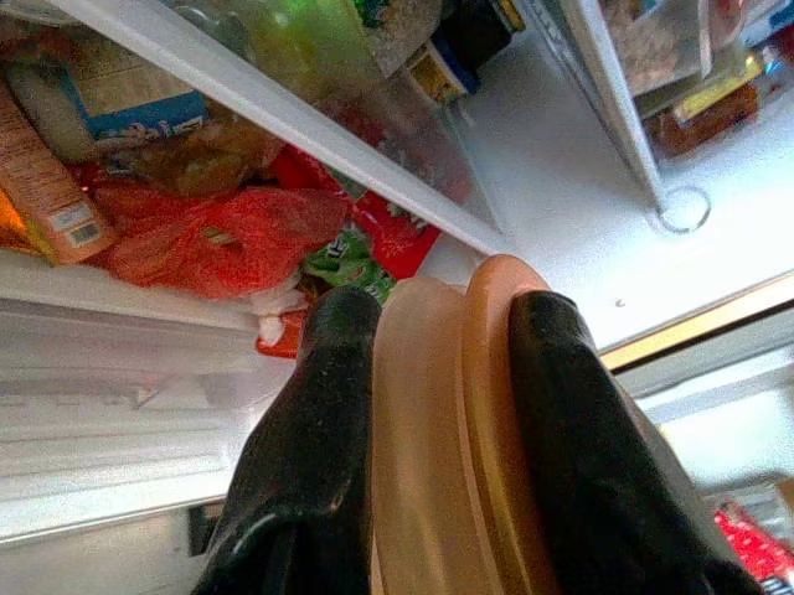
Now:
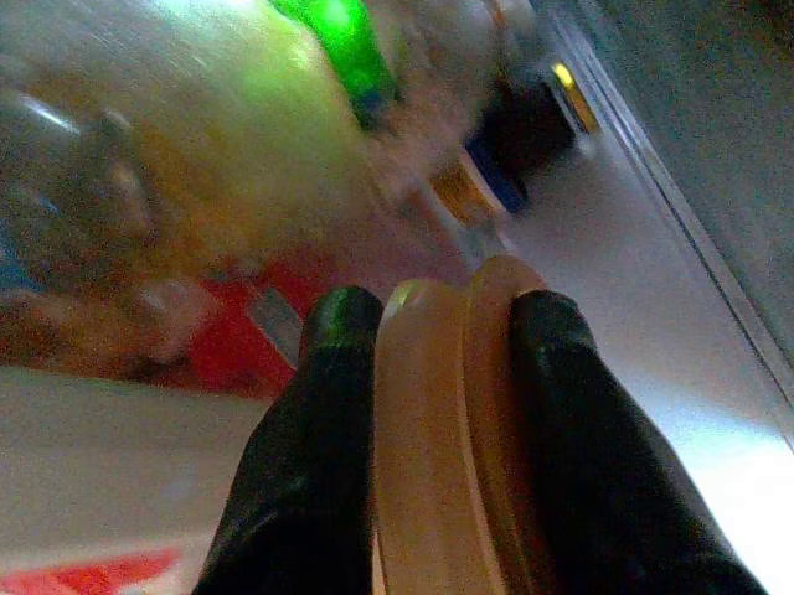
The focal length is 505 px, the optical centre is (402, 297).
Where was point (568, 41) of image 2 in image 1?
out of view
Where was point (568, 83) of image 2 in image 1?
out of view
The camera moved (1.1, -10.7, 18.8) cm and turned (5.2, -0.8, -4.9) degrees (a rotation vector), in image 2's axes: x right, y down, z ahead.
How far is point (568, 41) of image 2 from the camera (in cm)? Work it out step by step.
Match in image 1: out of view, so can't triangulate
Depth ~ 52.0 cm
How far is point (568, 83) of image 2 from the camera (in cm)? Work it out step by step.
Match in image 1: out of view, so can't triangulate
Depth ~ 41.3 cm
